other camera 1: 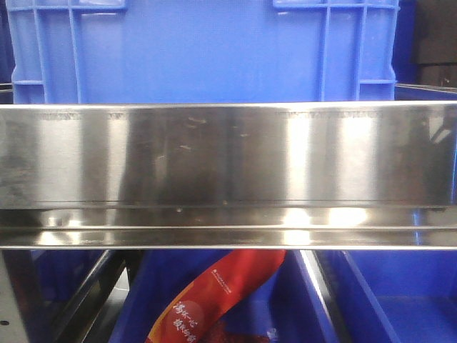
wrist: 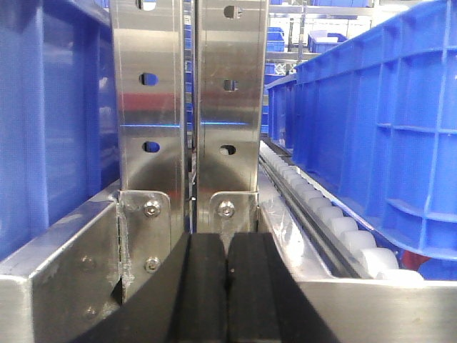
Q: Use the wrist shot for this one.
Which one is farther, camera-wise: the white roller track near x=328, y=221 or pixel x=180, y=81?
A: white roller track near x=328, y=221
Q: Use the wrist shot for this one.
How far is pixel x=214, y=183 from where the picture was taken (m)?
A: 0.267
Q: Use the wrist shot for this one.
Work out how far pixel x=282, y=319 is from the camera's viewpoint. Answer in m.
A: 0.070
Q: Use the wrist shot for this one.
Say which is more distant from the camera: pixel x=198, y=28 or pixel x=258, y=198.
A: pixel x=258, y=198
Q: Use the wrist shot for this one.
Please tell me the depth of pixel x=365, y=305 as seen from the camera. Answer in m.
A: 0.188
